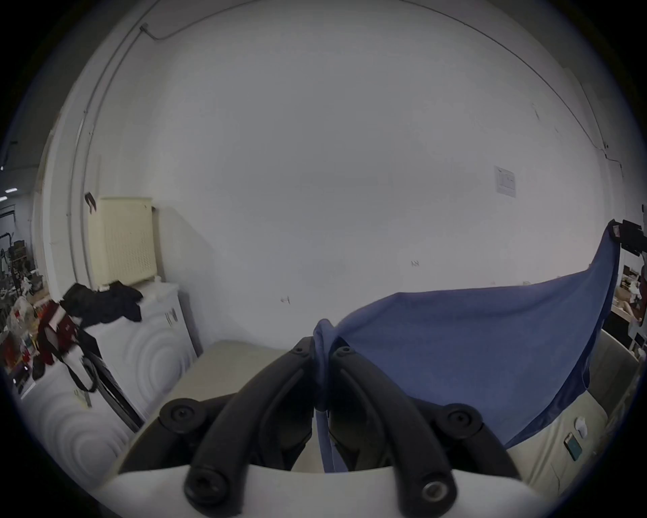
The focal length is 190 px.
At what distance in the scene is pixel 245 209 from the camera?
84.5 cm

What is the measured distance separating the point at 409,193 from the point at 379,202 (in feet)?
0.523

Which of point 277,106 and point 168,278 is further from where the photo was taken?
point 168,278

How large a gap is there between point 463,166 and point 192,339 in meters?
1.953

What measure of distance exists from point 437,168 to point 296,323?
1.073 m

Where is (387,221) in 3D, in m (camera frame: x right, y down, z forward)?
(0.292, -0.176, 0.840)

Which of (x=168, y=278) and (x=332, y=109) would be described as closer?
(x=332, y=109)

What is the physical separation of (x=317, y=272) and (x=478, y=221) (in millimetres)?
925

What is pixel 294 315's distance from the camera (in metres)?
0.952

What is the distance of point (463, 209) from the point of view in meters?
0.810

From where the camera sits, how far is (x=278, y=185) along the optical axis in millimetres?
817

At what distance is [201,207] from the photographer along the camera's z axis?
33.34 inches

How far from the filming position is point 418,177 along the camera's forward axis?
0.788 metres

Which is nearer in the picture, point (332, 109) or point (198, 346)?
point (332, 109)

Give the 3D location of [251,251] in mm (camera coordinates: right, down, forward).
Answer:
(-354, -43, 888)

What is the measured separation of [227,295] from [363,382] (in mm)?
1042

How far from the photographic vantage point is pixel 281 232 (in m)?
0.865

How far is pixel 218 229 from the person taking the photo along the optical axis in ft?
2.855

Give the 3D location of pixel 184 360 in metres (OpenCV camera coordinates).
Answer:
(-0.781, 0.566, 0.789)

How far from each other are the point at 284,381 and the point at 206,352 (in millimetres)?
1036

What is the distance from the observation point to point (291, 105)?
2.366 feet
